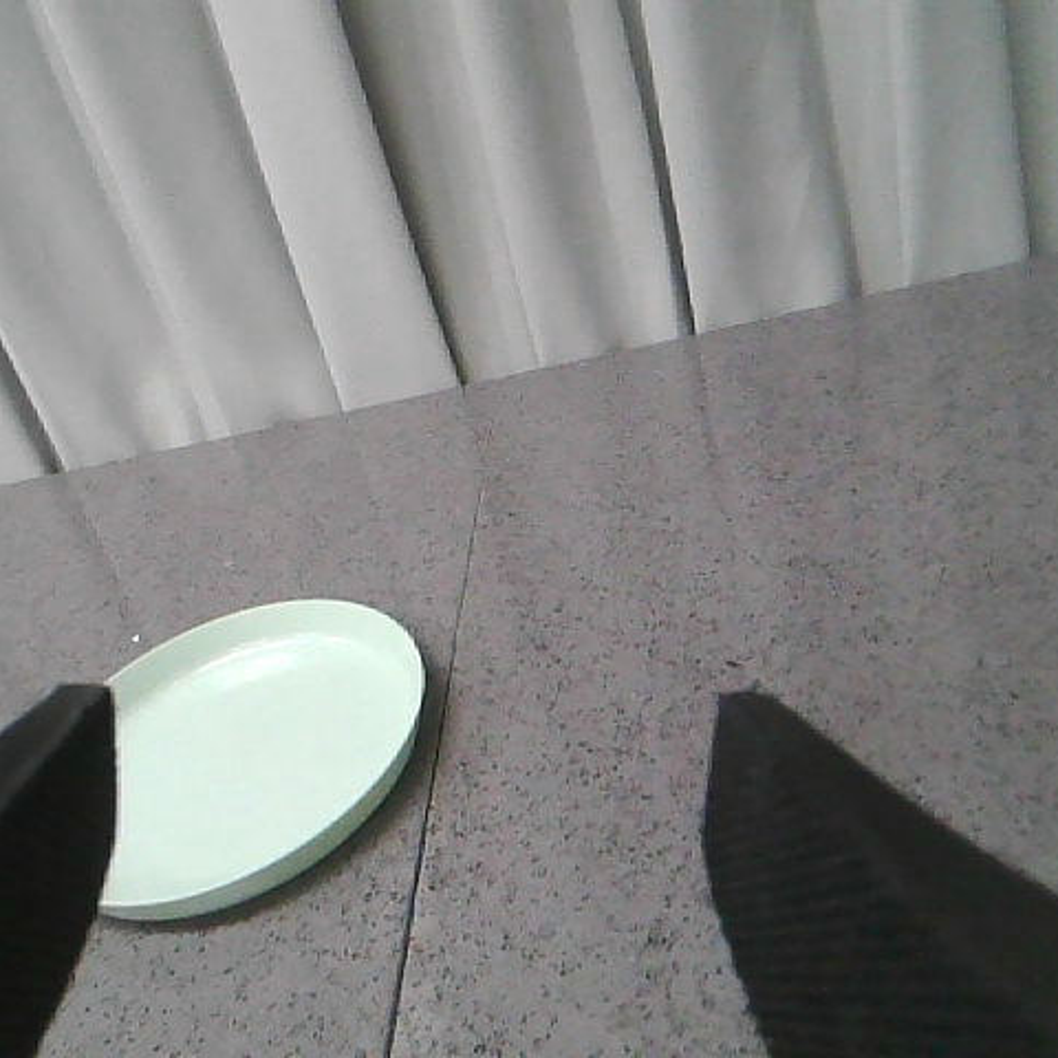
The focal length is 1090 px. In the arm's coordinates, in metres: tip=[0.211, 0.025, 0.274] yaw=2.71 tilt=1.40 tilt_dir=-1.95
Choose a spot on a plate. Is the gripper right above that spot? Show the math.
Plate: at (267, 721)
Going straight down, the gripper lands: below the picture
Error right in the picture ≈ -0.139 m
Error up in the picture ≈ 0.290 m
Picture right, in the arm's axes = (cos(yaw), sin(yaw)) = (cos(2.71), sin(2.71)) = (-0.908, 0.418)
Picture up, in the arm's axes = (-sin(yaw), cos(yaw)) = (-0.418, -0.908)
Move = error right × picture right + error up × picture up = -0.139 × (-0.908, 0.418) + 0.290 × (-0.418, -0.908) = (0.005, -0.321) m
Goal = tip + move = (0.211, 0.025) + (0.005, -0.321) = (0.216, -0.296) m
Distance to move = √(0.005² + (-0.321)²) = 0.321 m
Lined up (within 0.02 m)? 0.321 ≥ 0.02, so no
